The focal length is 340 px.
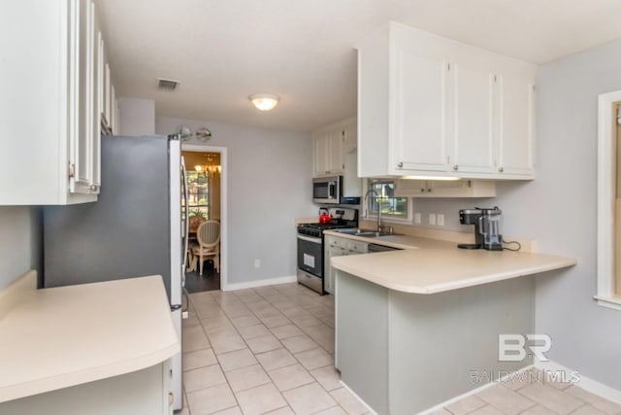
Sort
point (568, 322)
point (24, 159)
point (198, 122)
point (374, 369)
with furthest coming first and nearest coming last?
point (198, 122) → point (568, 322) → point (374, 369) → point (24, 159)

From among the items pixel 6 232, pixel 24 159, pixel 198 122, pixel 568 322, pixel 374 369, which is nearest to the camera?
pixel 24 159

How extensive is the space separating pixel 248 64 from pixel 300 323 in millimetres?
2471

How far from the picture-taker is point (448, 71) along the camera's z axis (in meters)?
2.16

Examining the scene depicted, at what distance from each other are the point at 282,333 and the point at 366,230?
1707 mm

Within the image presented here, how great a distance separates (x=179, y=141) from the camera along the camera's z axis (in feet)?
6.73

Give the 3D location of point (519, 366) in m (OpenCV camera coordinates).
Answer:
(1.53, 1.16, 2.48)

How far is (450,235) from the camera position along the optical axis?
326 centimetres

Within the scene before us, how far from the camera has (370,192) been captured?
14.7 ft

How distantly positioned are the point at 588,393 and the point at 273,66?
315 cm

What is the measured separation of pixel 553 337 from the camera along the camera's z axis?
2494 mm

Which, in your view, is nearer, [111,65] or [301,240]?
[111,65]

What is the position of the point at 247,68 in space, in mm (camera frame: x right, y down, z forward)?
(-484, -1073, 2623)

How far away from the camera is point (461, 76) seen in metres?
2.21

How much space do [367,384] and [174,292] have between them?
1303 millimetres

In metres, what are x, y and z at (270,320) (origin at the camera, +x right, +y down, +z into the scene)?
(-0.43, 1.19, 3.59)

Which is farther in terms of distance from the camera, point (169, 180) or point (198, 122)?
point (198, 122)

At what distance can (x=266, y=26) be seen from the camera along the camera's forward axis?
1991 mm

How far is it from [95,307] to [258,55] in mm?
1863

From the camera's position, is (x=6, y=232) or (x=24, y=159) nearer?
(x=24, y=159)

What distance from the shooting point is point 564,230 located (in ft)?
7.93

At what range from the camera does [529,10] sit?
179cm

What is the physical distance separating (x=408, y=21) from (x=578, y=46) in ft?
4.08
